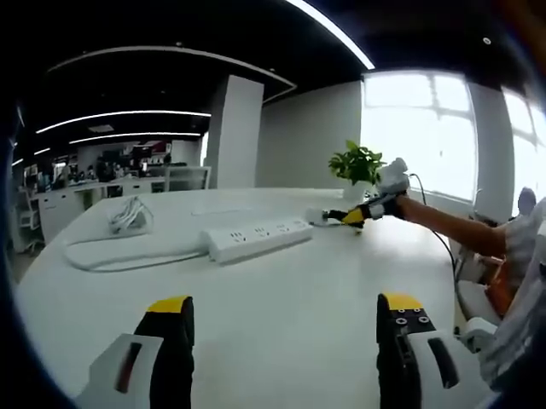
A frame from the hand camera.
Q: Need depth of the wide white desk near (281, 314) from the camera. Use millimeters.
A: It's about 156 mm away.
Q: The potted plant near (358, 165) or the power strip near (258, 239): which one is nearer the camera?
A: The power strip is closest.
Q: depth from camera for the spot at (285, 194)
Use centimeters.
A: 98.9 cm, roughly.
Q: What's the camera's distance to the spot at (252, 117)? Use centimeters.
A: 283.6 cm, roughly.
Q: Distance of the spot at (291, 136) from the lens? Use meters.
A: Somewhere near 3.092 m.
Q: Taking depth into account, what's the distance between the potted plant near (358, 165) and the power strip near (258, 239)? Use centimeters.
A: Around 87.8 cm.
